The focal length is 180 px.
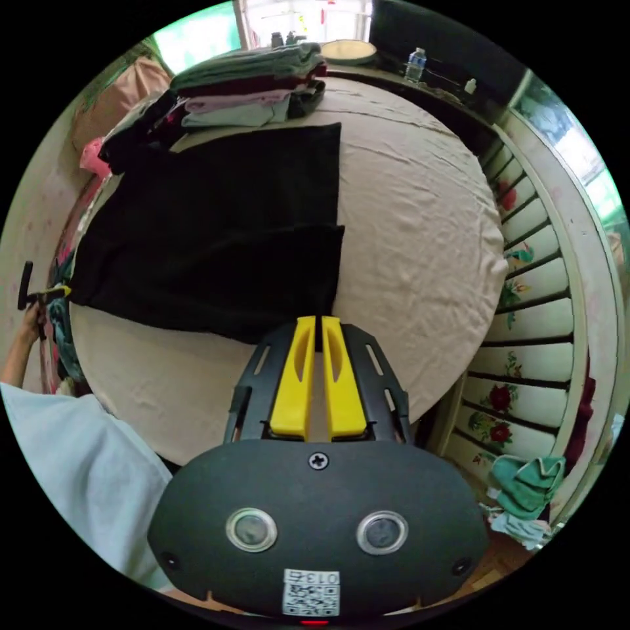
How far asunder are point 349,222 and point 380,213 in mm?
56

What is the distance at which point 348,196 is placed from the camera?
0.847ft

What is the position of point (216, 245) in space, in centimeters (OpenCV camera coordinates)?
(-15.1, -11.0, 24.1)

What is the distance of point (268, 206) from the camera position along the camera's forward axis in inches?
9.90

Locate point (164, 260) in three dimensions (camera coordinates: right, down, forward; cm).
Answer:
(-25.5, -9.8, 23.7)

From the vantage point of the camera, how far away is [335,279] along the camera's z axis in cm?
23.8

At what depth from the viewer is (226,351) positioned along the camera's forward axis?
0.751 ft

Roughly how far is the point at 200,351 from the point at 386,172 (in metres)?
0.436

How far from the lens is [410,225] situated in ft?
0.826

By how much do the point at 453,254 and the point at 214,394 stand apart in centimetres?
42.4

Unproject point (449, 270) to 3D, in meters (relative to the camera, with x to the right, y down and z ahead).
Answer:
(0.209, -0.076, 0.242)

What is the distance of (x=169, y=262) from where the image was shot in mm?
237

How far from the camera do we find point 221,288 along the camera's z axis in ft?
0.778

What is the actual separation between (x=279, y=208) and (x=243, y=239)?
73mm

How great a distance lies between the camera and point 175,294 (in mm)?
234

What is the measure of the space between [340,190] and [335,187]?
0.40 inches

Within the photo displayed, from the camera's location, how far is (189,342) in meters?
0.230

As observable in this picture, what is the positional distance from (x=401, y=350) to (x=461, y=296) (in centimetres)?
13.7
